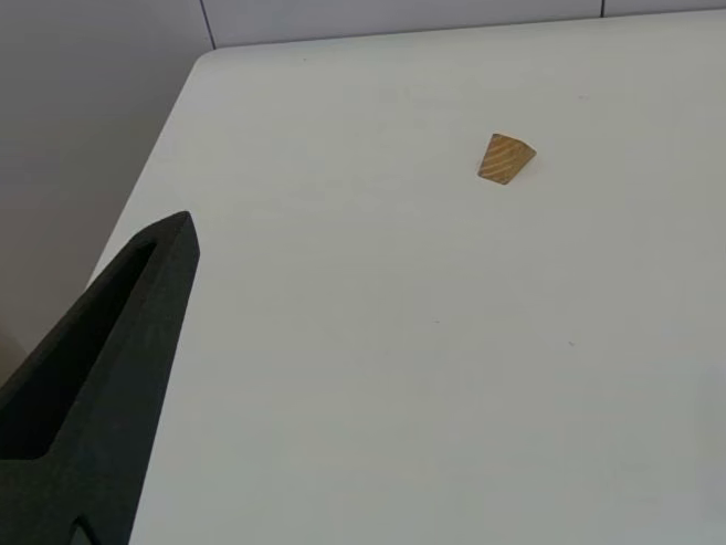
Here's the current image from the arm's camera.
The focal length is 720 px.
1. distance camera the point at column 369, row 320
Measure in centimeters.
roughly 43.9 cm
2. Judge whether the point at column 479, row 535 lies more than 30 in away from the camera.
no
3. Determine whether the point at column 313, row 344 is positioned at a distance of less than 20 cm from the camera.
no
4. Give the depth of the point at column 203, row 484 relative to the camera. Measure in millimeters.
roughly 370 mm
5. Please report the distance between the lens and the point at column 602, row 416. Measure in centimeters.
roughly 36.6 cm
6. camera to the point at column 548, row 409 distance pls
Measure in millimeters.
roughly 374 mm
